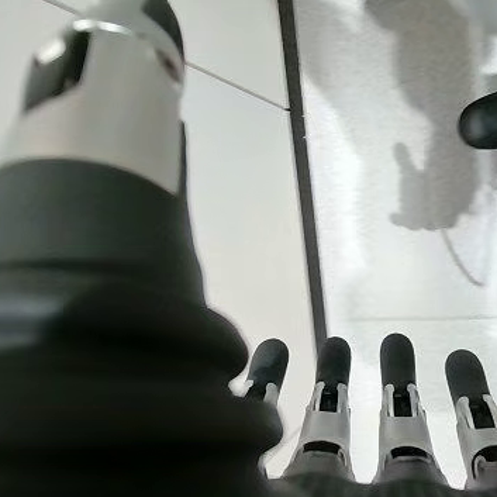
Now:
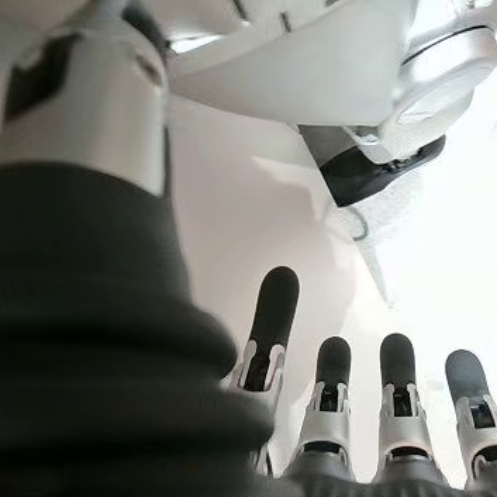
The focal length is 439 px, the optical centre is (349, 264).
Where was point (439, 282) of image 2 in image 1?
[374, 279]
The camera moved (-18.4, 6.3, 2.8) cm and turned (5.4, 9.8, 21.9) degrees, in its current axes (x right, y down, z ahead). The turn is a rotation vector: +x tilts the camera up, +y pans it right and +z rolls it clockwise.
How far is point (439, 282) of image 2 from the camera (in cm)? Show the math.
In image 1: (374, 279)
Lens distortion: small
With the camera's turn undone = (374, 279) rotated by (-5.4, -9.8, -21.9) degrees = (312, 324)
Parallax in x = 312 - 439 = -127 px
Pixels from centre = 312 - 349 = -37 px
Depth = (focal length * move right - pixels from centre * move ahead) / parallax = (439 * (-18.4) - (-37) * 2.8) / (-127) = (-8077.6 - (-103.6)) / (-127) = -7974 / (-127) = 62.8 cm
